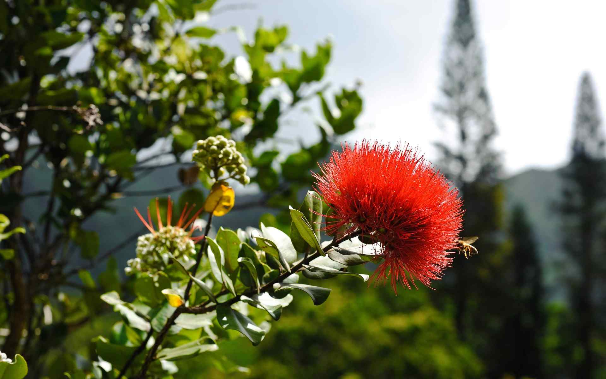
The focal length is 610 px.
Let me know the depth of the brown branch @ x=179, y=309. -> About 12.7 inches
